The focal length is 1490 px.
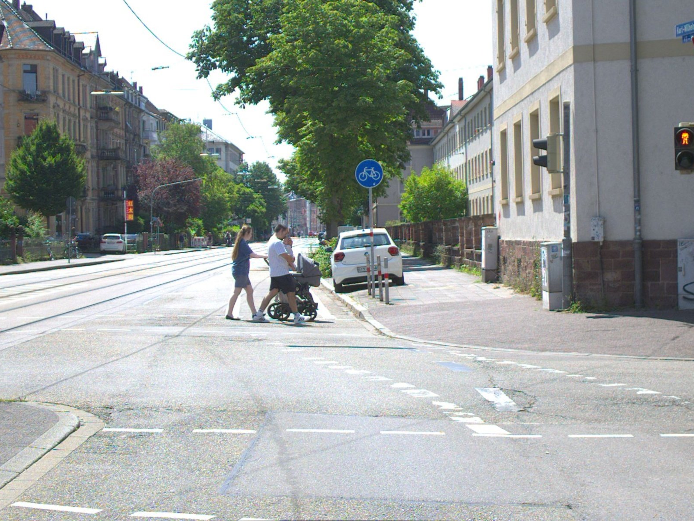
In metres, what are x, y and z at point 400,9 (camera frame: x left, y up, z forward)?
(-2.26, 10.57, 63.00)

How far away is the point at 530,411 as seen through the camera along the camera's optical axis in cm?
1270

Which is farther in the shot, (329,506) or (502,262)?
(502,262)

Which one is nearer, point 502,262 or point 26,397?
point 26,397

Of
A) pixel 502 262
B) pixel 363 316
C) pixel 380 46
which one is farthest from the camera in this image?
pixel 380 46

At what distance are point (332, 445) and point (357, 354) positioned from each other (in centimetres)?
751

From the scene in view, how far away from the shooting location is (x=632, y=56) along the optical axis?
2299cm

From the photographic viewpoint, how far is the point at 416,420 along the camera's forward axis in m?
12.1

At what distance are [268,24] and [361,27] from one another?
373 inches

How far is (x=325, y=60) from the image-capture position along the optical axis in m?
51.0

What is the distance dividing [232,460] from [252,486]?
3.79ft

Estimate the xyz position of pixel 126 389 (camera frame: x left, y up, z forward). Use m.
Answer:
(2.08, -1.21, 13.99)

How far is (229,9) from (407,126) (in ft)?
28.6

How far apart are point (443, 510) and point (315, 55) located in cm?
4341

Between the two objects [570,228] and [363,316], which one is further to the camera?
[363,316]

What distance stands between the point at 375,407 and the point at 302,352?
235 inches

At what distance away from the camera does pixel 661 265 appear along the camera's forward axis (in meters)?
22.9

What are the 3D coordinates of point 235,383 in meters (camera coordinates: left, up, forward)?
(1.09, -1.19, 14.53)

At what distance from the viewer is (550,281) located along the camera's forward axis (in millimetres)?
27063

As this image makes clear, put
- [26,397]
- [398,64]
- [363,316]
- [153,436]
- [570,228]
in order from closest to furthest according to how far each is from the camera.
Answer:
[153,436], [26,397], [570,228], [363,316], [398,64]

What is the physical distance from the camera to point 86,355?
58.4ft

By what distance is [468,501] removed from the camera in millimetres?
8606

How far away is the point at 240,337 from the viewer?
2112 cm
